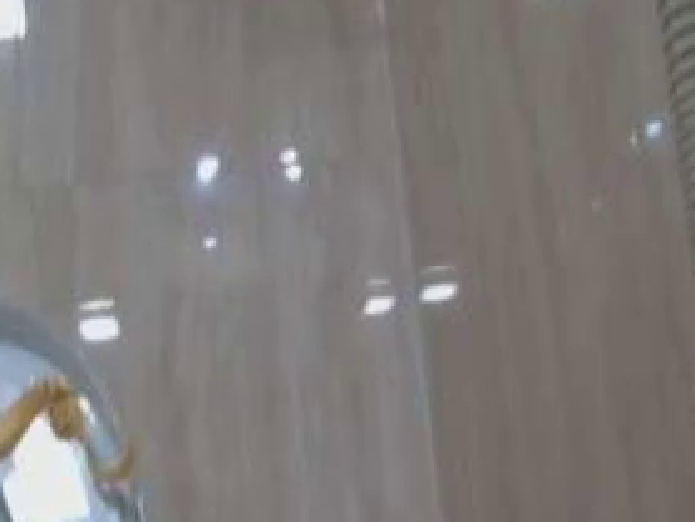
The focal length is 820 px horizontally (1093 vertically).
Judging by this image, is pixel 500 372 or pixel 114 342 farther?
pixel 114 342

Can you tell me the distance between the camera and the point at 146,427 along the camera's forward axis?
926 millimetres

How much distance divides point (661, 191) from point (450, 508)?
499mm

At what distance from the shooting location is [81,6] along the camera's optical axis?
1.085 meters

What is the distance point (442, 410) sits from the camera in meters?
0.899

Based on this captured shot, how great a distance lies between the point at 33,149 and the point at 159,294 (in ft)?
0.716

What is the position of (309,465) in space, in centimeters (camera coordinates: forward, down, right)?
(93.6, 17.8, -4.4)

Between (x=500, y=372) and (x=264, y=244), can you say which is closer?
(x=500, y=372)

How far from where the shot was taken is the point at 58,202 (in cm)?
100.8

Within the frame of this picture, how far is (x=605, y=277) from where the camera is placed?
1.679 feet

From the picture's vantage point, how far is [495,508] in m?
0.731

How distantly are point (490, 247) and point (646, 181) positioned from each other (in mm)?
274

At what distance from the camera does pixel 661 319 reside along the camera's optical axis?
1.466 feet

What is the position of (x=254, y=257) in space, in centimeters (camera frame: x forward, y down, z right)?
(101.2, -0.3, -11.5)

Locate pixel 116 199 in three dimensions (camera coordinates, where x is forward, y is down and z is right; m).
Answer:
(1.016, -0.057, -0.288)

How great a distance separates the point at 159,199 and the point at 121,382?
185 millimetres

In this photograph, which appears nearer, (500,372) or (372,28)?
(500,372)

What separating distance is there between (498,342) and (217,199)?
44.5cm

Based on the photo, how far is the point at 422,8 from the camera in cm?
93.5

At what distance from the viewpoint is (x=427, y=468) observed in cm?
94.7

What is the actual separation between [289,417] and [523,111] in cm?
42.6
